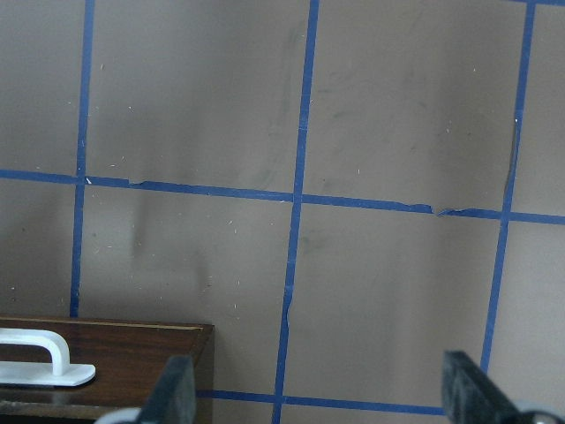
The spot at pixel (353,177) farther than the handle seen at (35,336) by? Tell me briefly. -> Roughly 115 millimetres.
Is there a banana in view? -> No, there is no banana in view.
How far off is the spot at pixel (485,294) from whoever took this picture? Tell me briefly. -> 474 millimetres.
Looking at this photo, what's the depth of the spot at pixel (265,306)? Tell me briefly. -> It's about 474 millimetres away.
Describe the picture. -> A gray surface is marked with a grid of blue lines, with a dark brown wooden object bearing a white handle at the lower left and blurry gripper fingers at the bottom edge.
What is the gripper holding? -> The gripper doesn't appear to be holding anything.
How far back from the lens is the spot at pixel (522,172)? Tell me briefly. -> Depth: 461 millimetres.
